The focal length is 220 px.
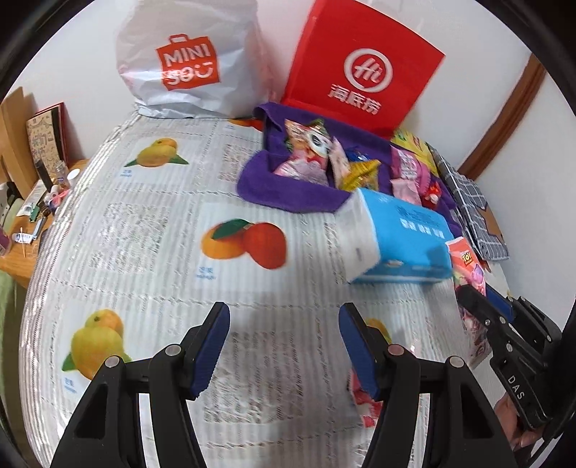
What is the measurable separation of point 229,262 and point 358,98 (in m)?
0.351

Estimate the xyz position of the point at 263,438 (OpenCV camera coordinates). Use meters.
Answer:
(-0.016, 0.143, 0.123)

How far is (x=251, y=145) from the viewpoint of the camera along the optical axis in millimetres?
291

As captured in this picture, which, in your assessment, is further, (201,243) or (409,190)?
(409,190)

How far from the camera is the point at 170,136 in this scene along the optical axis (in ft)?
0.855

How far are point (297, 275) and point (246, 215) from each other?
0.266 ft

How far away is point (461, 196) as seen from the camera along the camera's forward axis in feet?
1.210

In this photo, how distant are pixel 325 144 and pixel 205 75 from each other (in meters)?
0.209

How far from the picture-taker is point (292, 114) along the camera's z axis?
329 mm

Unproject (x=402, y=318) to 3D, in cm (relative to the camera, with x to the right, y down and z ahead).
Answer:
(13.2, 7.6, 21.4)

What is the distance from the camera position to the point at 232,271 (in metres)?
0.191

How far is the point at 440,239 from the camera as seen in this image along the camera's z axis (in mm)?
211

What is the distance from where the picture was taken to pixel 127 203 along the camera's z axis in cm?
19.2

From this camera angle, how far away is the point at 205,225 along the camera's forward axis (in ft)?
0.679

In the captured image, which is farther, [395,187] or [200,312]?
[395,187]

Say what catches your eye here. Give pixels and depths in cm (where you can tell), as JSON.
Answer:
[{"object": "cluttered wooden stand", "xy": [32, 208]}, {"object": "red packet", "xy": [363, 403], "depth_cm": 15.0}]

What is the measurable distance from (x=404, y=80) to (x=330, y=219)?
30.5 centimetres

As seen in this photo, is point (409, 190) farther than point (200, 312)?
Yes
